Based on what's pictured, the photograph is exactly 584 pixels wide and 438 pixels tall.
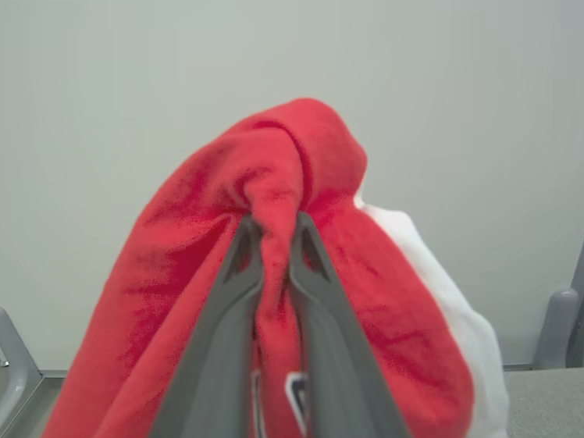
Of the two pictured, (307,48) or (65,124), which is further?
(65,124)

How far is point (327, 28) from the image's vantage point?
16.78 inches

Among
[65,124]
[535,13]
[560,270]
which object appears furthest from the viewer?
[560,270]

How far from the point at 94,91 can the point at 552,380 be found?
1.917 ft

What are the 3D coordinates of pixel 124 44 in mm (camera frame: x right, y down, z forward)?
(-203, -213, 446)

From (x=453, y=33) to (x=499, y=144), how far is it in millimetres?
153

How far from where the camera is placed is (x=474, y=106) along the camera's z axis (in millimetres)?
458

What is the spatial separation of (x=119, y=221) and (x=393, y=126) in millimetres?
417

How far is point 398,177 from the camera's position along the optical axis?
50.8cm

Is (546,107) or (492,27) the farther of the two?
(546,107)

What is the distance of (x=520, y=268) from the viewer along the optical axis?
0.567m

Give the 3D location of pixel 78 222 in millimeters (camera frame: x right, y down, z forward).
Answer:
(-327, 6, 576)

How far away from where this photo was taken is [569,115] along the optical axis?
0.457 meters

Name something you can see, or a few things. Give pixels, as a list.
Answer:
- garment (192,265)

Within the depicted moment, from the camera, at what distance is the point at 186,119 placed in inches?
19.19

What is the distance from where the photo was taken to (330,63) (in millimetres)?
445

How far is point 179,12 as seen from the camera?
42.7 cm

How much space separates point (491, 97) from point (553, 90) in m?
0.072
